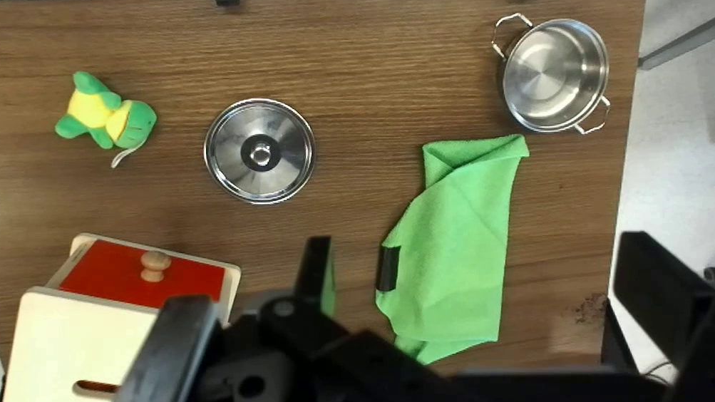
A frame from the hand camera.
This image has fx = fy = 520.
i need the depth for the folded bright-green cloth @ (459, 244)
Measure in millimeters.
Around 510 millimeters.

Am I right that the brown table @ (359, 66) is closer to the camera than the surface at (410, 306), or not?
Yep.

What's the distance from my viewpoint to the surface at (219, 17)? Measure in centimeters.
Around 42.9 centimeters.

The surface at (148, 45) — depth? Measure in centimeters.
Around 43.2 centimeters.

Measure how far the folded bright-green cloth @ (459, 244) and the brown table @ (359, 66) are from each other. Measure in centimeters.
Around 19.6 centimeters.

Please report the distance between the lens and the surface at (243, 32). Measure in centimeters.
Around 43.5 centimeters.

